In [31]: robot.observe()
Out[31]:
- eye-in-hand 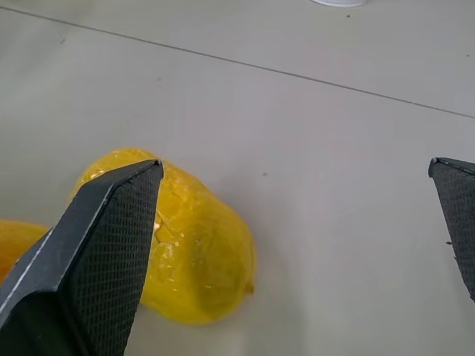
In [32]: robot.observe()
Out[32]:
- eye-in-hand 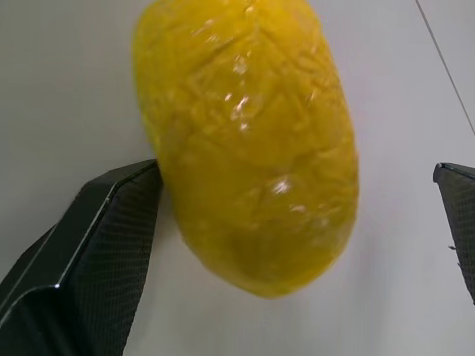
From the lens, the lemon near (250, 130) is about 7.2cm away.
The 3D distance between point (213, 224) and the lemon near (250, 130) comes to 2.0cm.
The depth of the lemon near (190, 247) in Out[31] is 13.1cm.
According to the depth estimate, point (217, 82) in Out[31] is 25.7cm from the camera.
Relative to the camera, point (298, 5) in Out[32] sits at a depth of 8.1cm.
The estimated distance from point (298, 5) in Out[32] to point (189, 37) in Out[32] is 2.5cm.
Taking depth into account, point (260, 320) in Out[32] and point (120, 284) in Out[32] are 5.8cm apart.
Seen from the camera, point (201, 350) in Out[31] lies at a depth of 14.0cm.
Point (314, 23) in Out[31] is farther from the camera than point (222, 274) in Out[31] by 20.0cm.
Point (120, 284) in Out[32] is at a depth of 7.4cm.
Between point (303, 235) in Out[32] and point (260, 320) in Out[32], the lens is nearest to point (303, 235) in Out[32].
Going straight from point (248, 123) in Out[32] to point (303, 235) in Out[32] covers 2.5cm.
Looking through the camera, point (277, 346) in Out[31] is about 14.3cm away.
